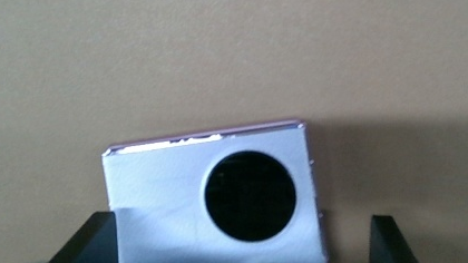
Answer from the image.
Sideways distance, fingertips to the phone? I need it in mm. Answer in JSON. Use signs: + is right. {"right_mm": -8}
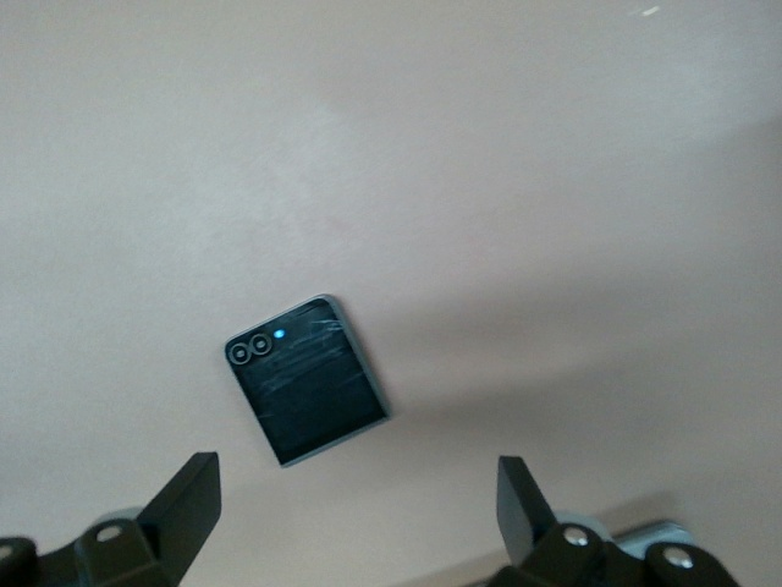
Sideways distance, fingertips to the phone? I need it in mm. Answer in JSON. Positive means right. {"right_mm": -45}
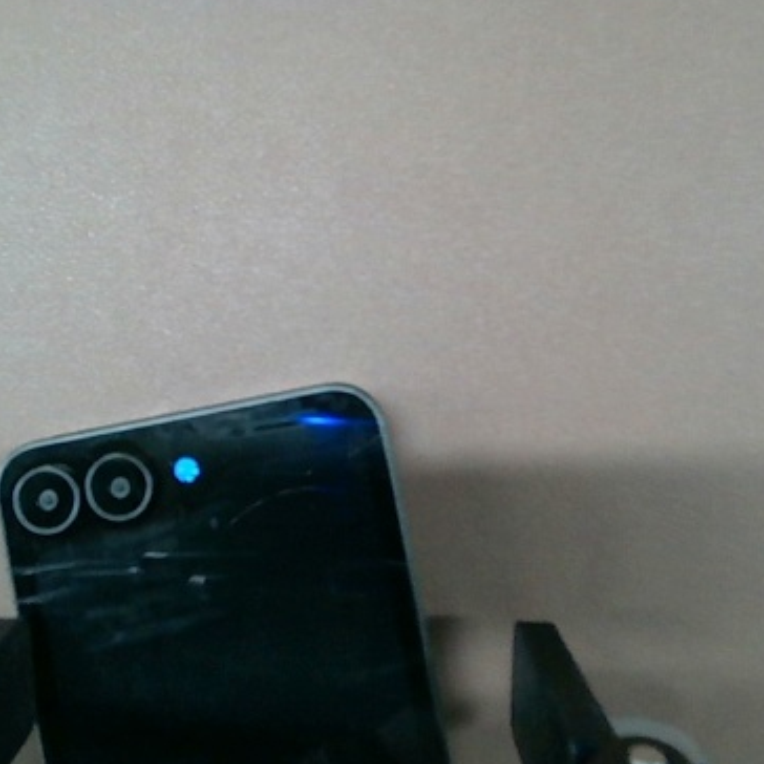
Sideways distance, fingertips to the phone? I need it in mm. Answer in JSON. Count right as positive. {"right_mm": -12}
